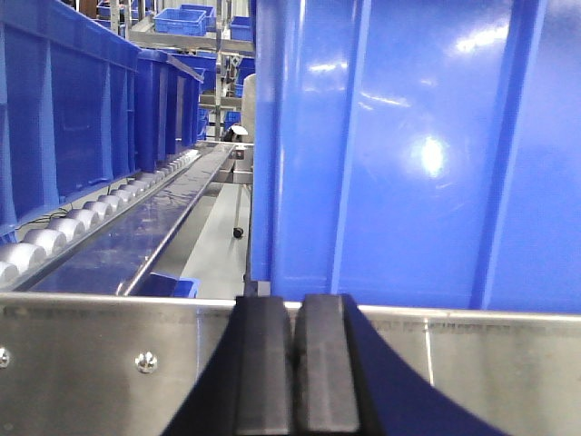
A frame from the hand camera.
(1) how far point (170, 386) from point (559, 83)
(a) 98 millimetres (b) 466 millimetres (c) 214 millimetres
Solution: (c)
(2) What's the z-distance of point (68, 102) from the camera?
(a) 831 millimetres (b) 391 millimetres
Solution: (b)
(3) the camera and point (51, 389) more than 100 millimetres apart?
(a) No (b) Yes
Solution: (b)
(4) Q: distance between point (420, 415) and point (68, 102)?
(a) 213 millimetres (b) 406 millimetres
Solution: (b)
